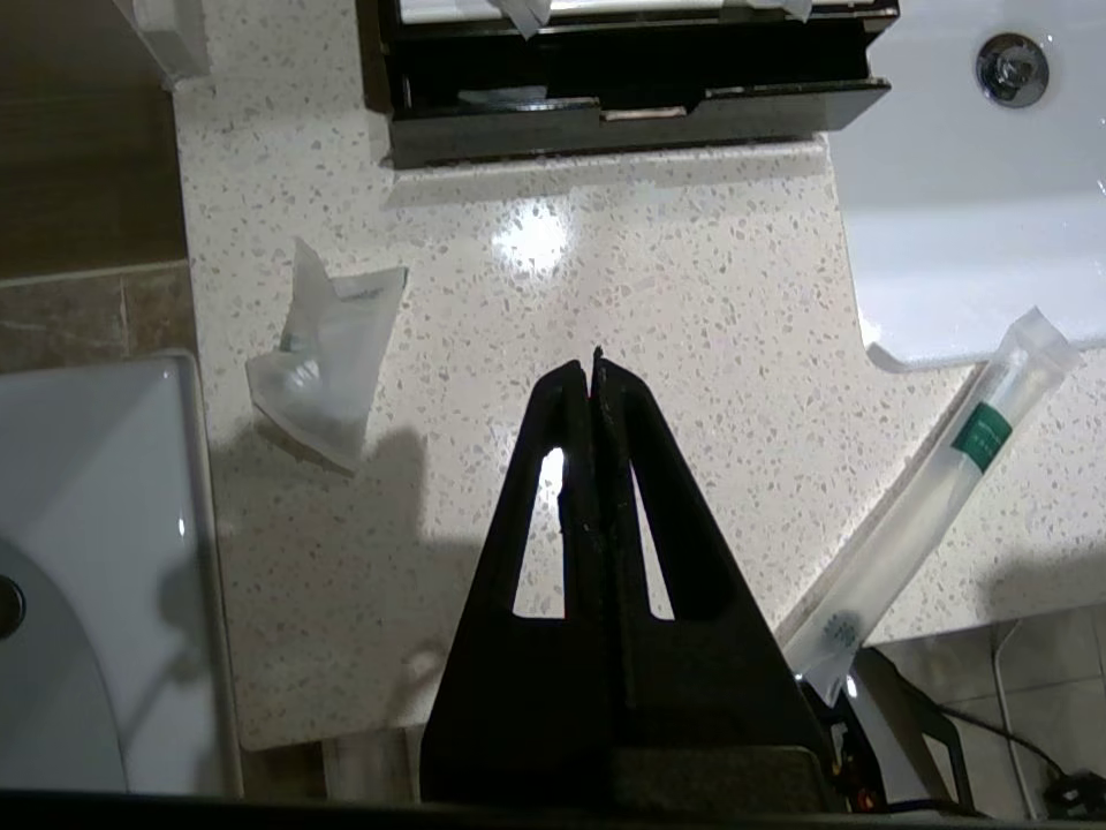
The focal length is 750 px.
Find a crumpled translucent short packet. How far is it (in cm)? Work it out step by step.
Location: (328, 351)
Edge pixels: (296, 441), (339, 277)
Size in pixels = √((339 - 296)² + (441 - 277)²) = 170 px
Physical size ≈ 7.3 cm
Depth = focal length × physical size / size in pixels = 750 × 7.3 / 170 = 32.2 cm
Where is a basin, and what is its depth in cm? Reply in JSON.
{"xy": [1055, 219], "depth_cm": 53.6}
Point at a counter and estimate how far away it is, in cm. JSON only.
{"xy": [687, 301], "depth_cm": 36.0}
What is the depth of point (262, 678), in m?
0.329
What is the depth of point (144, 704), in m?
0.537
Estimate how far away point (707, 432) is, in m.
0.355
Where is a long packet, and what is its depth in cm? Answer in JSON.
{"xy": [923, 497], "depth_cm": 34.8}
